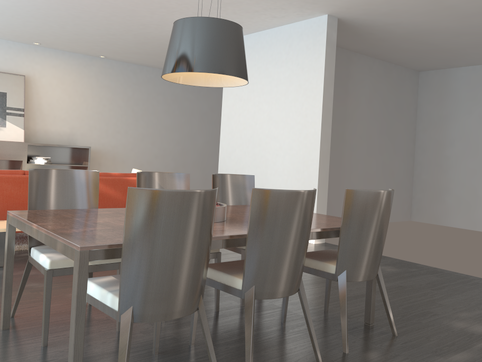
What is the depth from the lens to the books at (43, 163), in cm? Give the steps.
Edges: (28, 163), (51, 162)
Actual span across the line of sight ≈ 46.2 cm
Span in pixels = √((51 − 28)² + (163 − 162)²) = 23 px
Focal length ≈ 470 px
Distance = focal length × actual span / span in pixels = 470 × 46.2 / 23 = 944.1 cm
